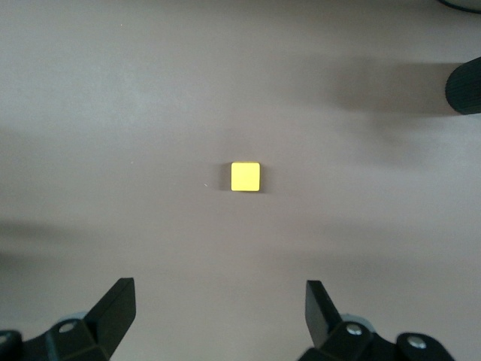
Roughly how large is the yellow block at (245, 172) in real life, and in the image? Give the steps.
Actual size ≈ 5.1 cm
Opposite edges: (245, 162), (245, 190)
Size in pixels = 190 - 162 = 28 px
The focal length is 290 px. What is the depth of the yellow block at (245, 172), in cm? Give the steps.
Distance = focal length · actual size / size in pixels = 290 · 5.1 / 28 = 52.8 cm
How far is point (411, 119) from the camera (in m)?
0.550
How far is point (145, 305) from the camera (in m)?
0.601
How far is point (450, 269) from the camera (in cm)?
58.4
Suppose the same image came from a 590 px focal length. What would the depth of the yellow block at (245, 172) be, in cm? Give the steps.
Distance = focal length · actual size / size in pixels = 590 · 5.1 / 28 = 107.5 cm
